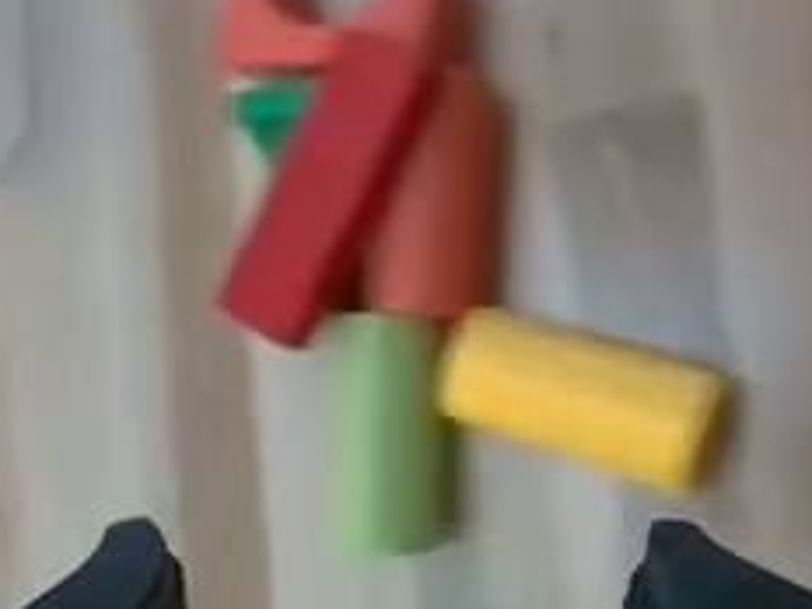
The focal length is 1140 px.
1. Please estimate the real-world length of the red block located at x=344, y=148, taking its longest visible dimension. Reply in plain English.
Looks like 75 millimeters.
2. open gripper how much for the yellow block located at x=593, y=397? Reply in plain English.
roughly 29 millimeters
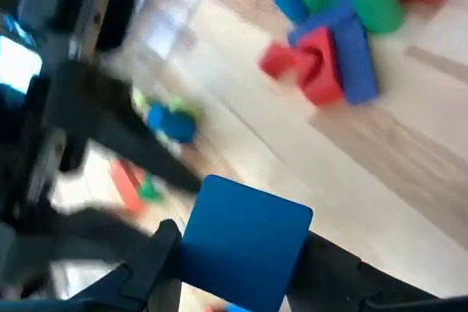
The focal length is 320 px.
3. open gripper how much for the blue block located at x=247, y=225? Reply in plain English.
roughly 29 millimeters
